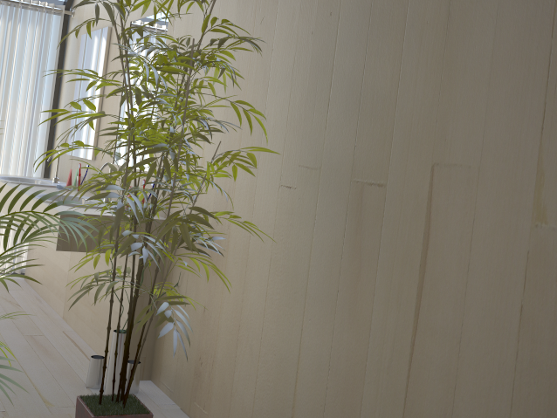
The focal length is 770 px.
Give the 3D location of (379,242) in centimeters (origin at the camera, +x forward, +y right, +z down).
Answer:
(230, 30, 10)

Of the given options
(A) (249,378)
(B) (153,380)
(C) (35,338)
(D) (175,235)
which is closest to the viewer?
(D) (175,235)

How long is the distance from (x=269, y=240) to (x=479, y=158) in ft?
3.55

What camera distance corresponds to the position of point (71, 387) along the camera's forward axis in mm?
3517

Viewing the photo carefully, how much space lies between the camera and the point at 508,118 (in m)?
1.89

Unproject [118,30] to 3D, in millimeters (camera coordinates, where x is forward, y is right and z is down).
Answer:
(4739, -1006, -1122)

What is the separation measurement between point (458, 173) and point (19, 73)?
4.45m

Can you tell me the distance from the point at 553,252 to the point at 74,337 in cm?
321

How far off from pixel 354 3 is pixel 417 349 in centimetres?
111

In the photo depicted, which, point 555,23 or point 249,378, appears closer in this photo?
point 555,23

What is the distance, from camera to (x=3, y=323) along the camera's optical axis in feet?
14.7

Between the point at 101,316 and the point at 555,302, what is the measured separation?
111 inches

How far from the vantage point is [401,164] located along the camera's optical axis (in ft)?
7.34

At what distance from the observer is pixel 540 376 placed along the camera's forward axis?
1.77 metres

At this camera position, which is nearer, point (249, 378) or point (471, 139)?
point (471, 139)

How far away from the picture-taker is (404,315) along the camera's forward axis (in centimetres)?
219

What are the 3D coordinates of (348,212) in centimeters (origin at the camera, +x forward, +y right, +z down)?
(245, 22, 1)

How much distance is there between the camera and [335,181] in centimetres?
252

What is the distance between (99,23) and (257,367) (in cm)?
313

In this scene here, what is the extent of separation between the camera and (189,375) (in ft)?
11.1

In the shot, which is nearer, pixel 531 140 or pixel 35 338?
pixel 531 140

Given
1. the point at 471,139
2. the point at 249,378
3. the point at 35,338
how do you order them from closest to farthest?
the point at 471,139
the point at 249,378
the point at 35,338

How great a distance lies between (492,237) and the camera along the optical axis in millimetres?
1918
